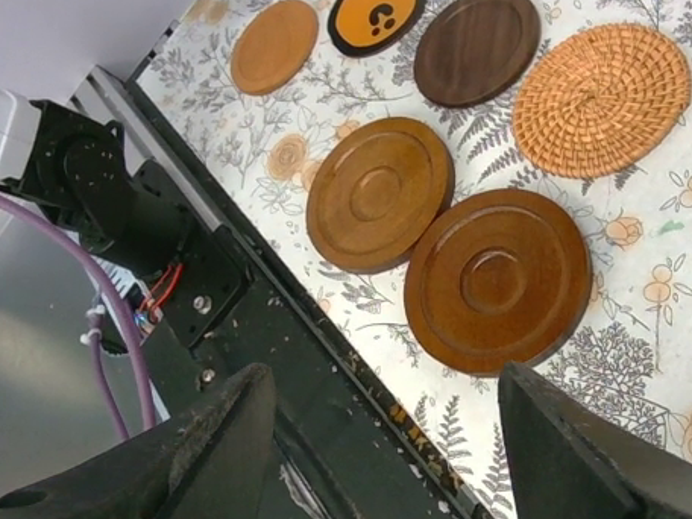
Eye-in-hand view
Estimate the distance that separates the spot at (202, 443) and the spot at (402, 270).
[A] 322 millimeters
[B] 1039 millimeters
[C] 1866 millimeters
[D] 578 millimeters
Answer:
A
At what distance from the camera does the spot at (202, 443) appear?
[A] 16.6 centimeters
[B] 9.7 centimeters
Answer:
B
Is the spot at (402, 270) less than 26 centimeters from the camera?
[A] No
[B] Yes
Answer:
A
